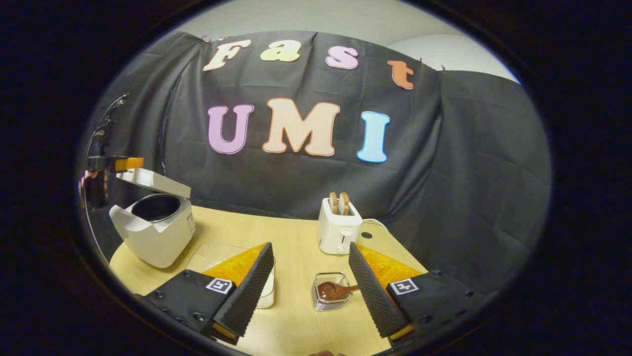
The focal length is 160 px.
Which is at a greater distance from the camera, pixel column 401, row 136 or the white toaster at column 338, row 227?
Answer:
pixel column 401, row 136
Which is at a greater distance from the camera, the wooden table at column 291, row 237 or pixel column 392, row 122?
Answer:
pixel column 392, row 122
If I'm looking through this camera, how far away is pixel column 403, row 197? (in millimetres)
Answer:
808
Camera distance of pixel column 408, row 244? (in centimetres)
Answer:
87.0
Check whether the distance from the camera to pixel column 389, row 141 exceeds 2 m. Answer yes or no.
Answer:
No.
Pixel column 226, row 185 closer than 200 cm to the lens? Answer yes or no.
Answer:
Yes.
